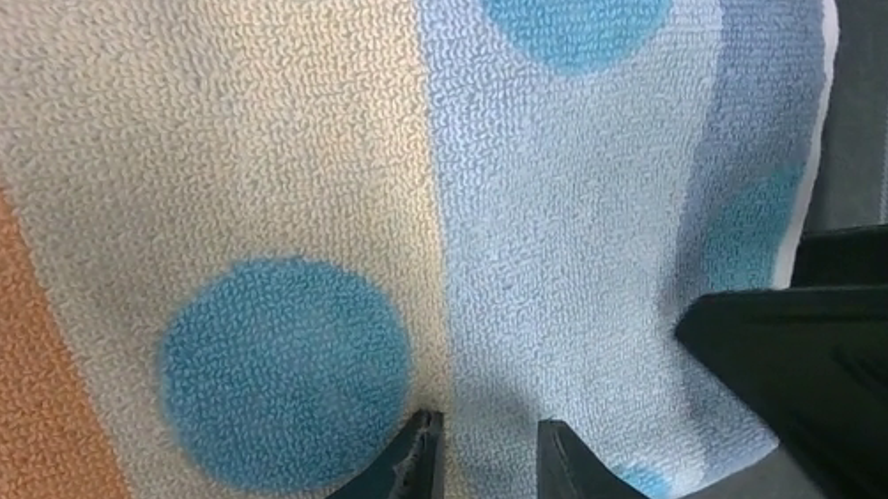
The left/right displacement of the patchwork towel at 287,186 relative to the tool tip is 31 mm to the left.
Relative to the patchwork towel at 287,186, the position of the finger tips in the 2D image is lower.
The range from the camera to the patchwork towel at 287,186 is 111 mm.
